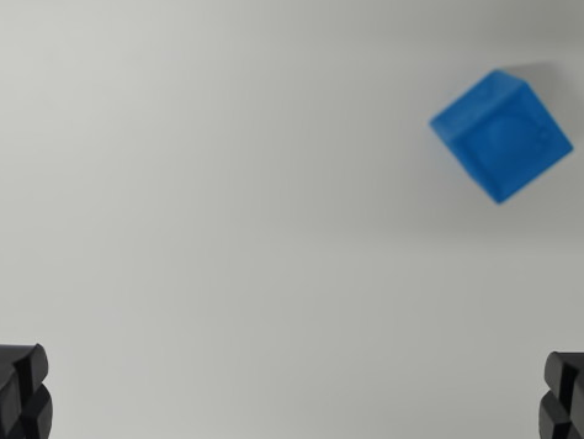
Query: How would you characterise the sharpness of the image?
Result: The image is somewhat soft, with slightly blurred edges on the object in view.
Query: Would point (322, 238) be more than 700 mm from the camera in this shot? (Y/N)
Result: N
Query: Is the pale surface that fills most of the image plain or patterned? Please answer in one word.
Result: Plain
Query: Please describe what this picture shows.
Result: The picture shows a blue cube resting on a plain light grey surface, with the dark tips of a gripper visible at the lower left and lower right edges.
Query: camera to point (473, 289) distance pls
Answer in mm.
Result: 447 mm
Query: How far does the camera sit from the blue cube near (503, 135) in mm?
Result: 361 mm
